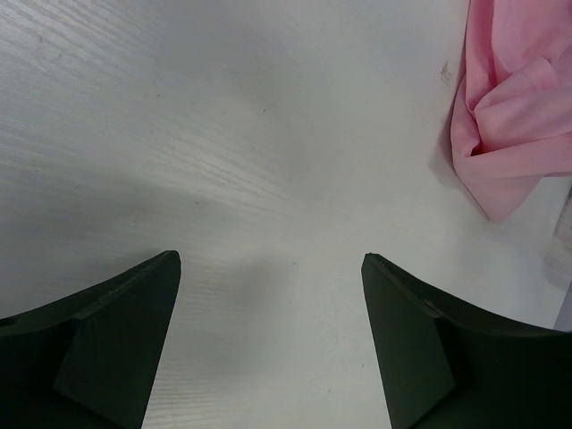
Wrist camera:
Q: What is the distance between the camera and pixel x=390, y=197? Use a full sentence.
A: The camera is separated from pixel x=390, y=197 by 0.261 metres.
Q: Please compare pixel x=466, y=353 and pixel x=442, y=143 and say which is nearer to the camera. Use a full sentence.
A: Between pixel x=466, y=353 and pixel x=442, y=143, the one more in the foreground is pixel x=466, y=353.
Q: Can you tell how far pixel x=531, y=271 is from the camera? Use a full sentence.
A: In camera coordinates, pixel x=531, y=271 has a depth of 0.500 metres.
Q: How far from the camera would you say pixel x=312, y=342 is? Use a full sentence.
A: The z-distance from the camera to pixel x=312, y=342 is 0.247 metres.
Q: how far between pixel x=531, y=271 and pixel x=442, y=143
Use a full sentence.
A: The segment joining pixel x=531, y=271 and pixel x=442, y=143 has a length of 0.342 metres.
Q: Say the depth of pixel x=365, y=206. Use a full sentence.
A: Pixel x=365, y=206 lies at roughly 0.246 metres from the camera.
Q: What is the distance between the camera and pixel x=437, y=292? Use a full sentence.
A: From the lens, pixel x=437, y=292 is about 0.097 metres away.
